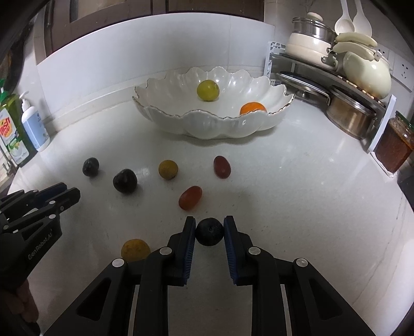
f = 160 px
Between the white scalloped bowl located at <215, 124> and the yellow-orange fruit located at <136, 249>, the one closer to the camera is the yellow-orange fruit.
The width across the small yellow fruit located at <168, 169> works out to 2.3 cm.
